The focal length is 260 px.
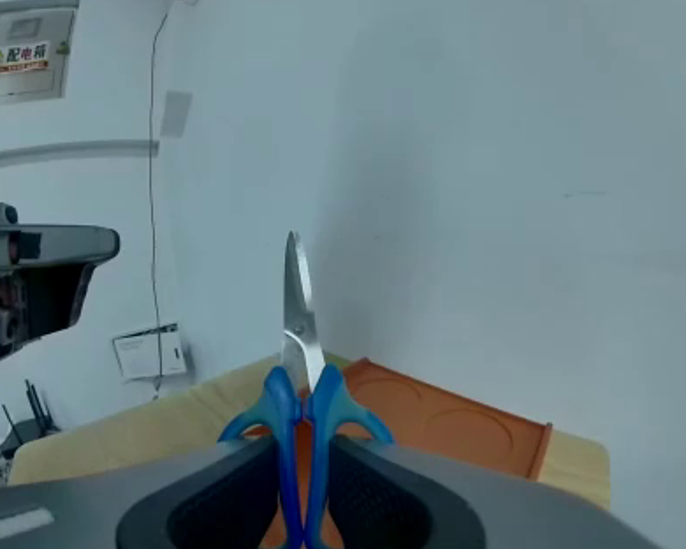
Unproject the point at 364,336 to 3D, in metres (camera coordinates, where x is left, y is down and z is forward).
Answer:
(-0.042, 0.115, 0.483)

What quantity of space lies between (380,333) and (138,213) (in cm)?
104.6

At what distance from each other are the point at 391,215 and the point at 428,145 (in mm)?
117

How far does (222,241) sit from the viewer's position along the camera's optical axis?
0.809 metres

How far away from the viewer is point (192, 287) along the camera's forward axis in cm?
101.5

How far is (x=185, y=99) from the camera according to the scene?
859mm

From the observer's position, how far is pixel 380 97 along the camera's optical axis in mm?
395

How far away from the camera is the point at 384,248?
434mm

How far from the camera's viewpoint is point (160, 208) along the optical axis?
3.087 feet

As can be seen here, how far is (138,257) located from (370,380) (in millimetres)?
1061

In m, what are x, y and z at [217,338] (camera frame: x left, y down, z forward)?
(0.479, 0.242, 0.915)

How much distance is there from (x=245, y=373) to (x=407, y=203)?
1.371ft

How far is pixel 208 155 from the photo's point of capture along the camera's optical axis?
0.811m

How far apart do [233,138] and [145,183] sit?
1.683 feet

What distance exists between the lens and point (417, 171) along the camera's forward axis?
37.9cm

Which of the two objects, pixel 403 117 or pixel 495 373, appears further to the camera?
pixel 403 117

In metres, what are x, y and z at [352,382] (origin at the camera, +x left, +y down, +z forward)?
(-0.014, 0.133, 0.311)

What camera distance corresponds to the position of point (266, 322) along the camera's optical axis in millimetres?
706

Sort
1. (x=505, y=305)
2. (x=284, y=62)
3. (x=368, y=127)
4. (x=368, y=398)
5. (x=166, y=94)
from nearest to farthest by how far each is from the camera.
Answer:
(x=368, y=398)
(x=505, y=305)
(x=368, y=127)
(x=284, y=62)
(x=166, y=94)

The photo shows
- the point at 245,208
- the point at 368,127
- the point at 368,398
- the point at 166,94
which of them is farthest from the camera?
the point at 166,94

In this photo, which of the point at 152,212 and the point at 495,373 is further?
the point at 152,212

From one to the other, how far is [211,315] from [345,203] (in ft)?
2.407

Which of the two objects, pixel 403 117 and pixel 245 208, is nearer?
pixel 403 117
